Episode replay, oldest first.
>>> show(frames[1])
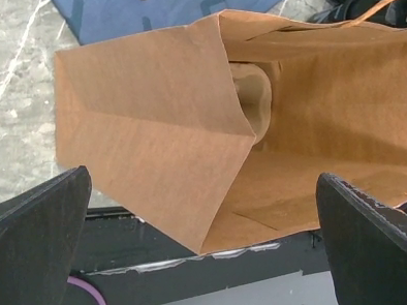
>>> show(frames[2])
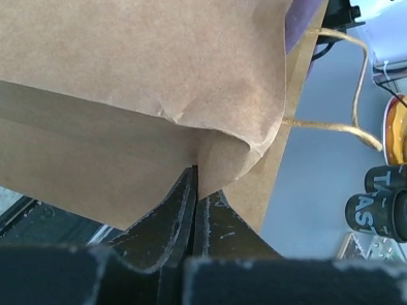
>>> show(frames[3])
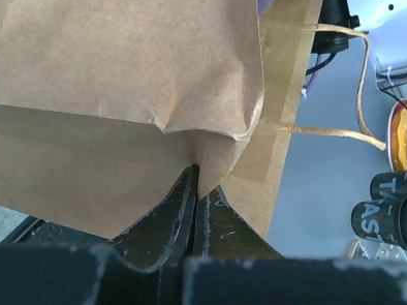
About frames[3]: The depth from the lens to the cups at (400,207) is 652 mm.
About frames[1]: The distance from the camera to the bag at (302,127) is 474 mm.
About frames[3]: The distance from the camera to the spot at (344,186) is 709 mm.
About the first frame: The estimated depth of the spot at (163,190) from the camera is 234 mm.
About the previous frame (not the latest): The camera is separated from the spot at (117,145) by 143 mm.
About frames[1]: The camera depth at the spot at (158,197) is 237 mm.
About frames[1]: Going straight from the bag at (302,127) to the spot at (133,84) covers 259 mm.
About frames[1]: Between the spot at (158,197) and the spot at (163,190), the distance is 6 mm.
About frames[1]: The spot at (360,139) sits 398 mm from the camera.
